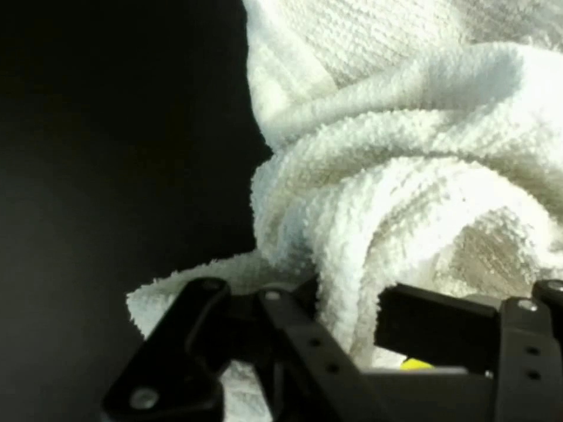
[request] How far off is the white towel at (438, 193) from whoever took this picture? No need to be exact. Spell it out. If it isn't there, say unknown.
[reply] Thirteen centimetres.
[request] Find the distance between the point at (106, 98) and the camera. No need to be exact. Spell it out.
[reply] Twenty centimetres.
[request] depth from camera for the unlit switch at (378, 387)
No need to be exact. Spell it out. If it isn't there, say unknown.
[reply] unknown
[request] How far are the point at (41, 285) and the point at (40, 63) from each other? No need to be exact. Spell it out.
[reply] Eleven centimetres.
